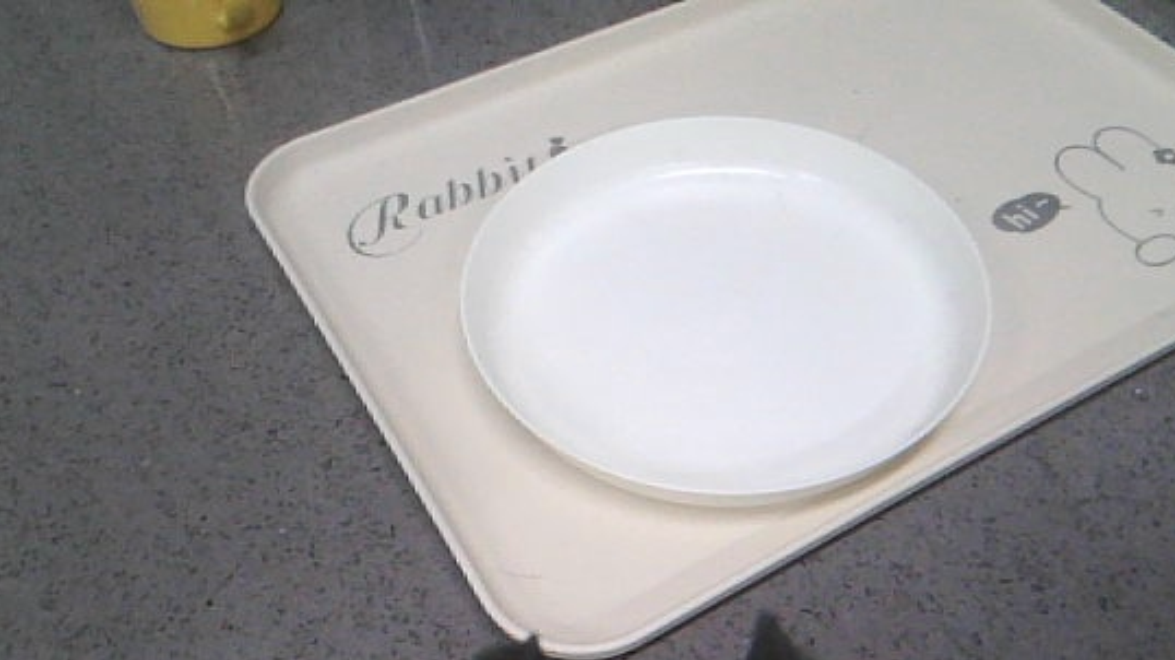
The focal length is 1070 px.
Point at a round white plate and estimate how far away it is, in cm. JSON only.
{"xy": [721, 307], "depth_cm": 38.9}
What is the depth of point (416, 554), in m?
0.34
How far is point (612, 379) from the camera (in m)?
0.37
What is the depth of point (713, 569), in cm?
32.8
